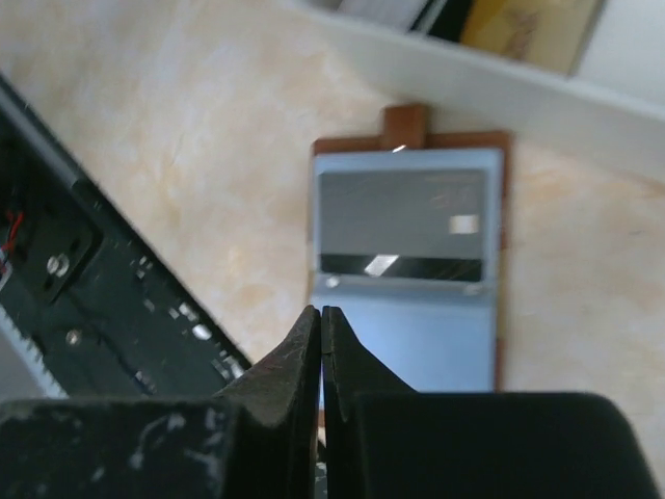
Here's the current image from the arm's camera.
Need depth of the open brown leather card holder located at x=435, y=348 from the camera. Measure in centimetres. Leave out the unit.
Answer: 22.1
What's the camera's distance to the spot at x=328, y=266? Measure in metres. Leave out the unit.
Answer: 0.244
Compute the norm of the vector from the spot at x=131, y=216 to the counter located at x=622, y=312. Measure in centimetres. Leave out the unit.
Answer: 28.8
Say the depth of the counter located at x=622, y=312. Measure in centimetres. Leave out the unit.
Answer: 20.1
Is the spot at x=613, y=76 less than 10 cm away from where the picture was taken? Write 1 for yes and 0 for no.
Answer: 0
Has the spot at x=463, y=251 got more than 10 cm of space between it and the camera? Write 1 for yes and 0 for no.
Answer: 1
